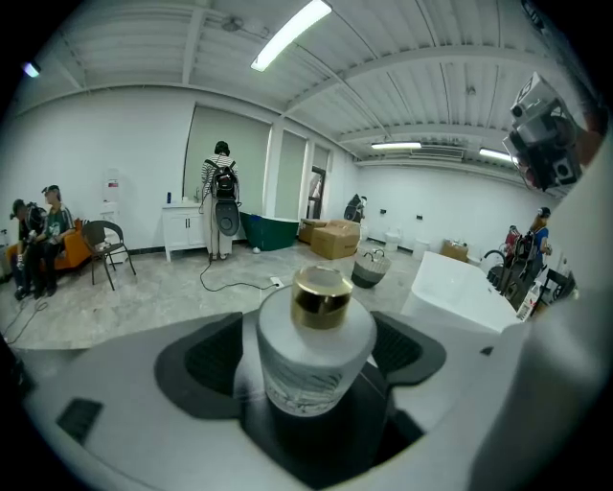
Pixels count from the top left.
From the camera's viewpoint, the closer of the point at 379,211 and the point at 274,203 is the point at 274,203.
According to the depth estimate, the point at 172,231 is 1.50 m from the camera.
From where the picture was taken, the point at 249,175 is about 2.52 m away.
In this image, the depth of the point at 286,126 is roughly 2.57 m.
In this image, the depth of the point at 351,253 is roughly 2.79 m.
